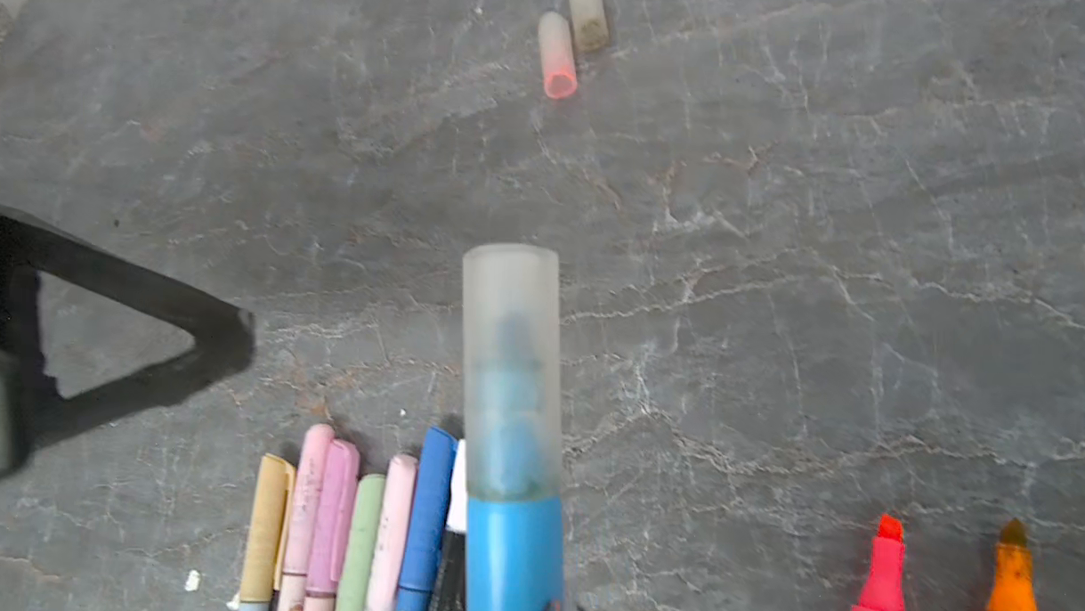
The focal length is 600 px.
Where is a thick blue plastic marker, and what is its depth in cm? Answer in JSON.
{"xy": [511, 282], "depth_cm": 9.0}
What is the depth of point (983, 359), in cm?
19.0
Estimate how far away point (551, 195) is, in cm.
27.1
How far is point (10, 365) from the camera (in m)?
0.086
